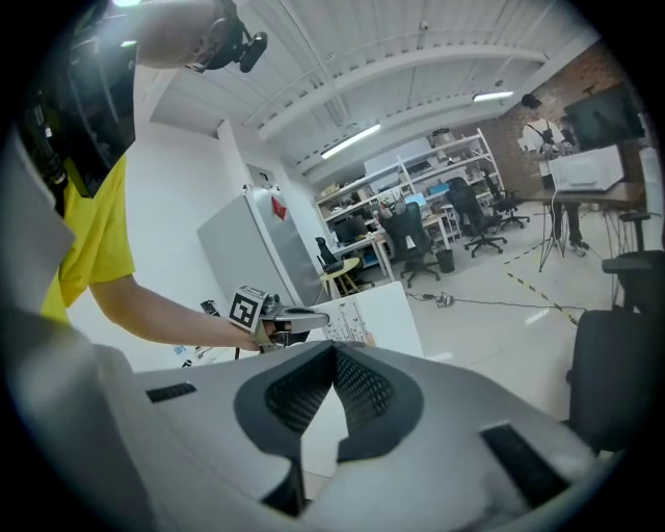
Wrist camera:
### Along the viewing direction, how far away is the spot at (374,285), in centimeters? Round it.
Roughly 257 centimeters.

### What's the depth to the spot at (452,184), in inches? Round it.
Roughly 67 inches.

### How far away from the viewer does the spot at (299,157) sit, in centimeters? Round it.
Roughly 309 centimeters.

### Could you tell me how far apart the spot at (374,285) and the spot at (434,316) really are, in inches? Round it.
Roughly 52 inches.

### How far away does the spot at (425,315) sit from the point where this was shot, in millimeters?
Roughly 1368 millimeters.

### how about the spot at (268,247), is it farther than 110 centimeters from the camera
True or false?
False.

